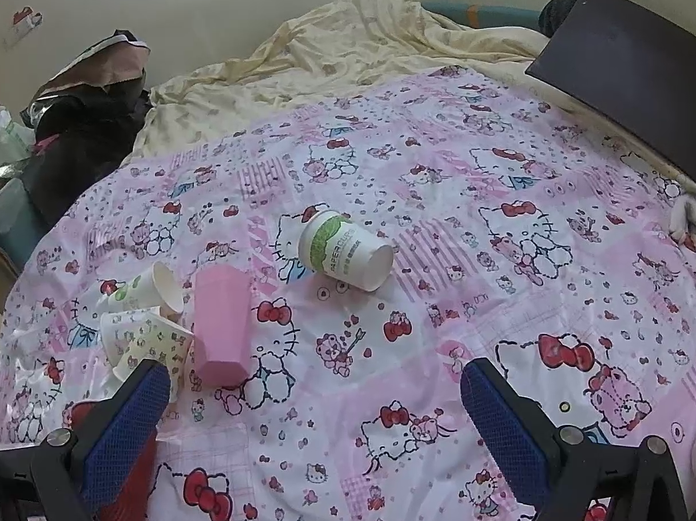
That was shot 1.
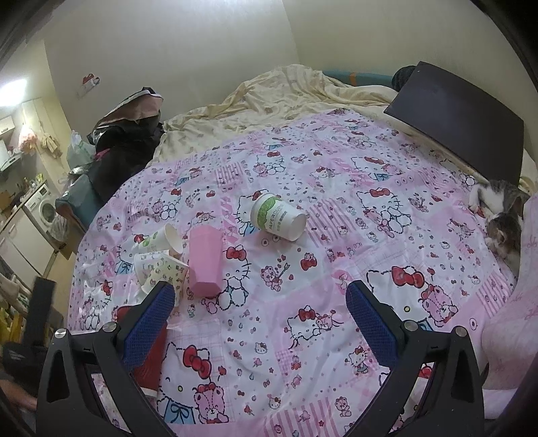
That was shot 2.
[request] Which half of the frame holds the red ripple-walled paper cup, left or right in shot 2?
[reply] Left.
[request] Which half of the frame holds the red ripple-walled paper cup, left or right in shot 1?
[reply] Left.
